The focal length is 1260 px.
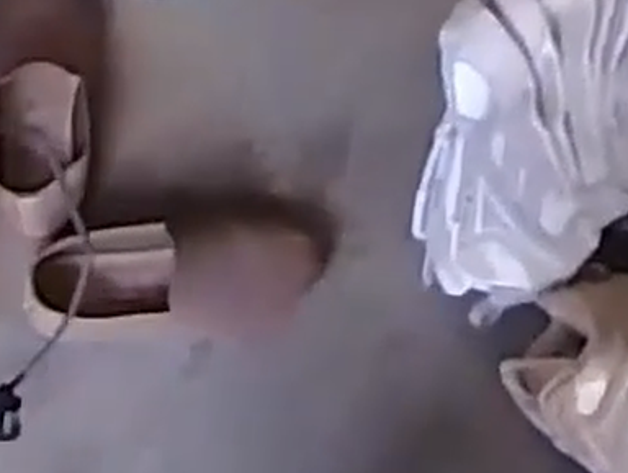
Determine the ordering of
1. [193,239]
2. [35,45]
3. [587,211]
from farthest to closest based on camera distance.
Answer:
[35,45] → [193,239] → [587,211]

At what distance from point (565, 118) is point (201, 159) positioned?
0.330 meters

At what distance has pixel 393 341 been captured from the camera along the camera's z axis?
1092 mm

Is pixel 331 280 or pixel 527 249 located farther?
pixel 331 280

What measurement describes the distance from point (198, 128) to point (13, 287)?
0.218 m

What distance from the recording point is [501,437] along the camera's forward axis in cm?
114.4

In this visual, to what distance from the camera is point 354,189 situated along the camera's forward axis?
1114 millimetres

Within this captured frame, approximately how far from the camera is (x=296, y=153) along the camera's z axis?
112.4cm

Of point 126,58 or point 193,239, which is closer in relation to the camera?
point 193,239

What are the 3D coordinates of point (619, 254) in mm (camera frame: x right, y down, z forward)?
(226, 14, 972)

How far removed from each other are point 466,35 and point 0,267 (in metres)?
0.449

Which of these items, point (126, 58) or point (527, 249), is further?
point (126, 58)

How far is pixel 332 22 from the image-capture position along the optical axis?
3.771ft

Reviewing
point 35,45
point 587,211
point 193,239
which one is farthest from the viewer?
point 35,45

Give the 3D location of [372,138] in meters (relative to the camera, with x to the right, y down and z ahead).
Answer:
(0.050, -0.087, 1.131)

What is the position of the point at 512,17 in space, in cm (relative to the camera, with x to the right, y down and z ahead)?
(13.9, -15.5, 91.9)

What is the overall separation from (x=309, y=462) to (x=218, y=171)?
26.4 cm

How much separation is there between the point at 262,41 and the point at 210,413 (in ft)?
1.105

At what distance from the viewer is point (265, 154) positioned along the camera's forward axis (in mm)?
1121

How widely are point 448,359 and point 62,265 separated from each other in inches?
13.17

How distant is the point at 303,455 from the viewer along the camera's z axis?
1.088 m

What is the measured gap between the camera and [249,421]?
1.086 meters

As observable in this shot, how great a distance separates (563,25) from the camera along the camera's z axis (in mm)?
898
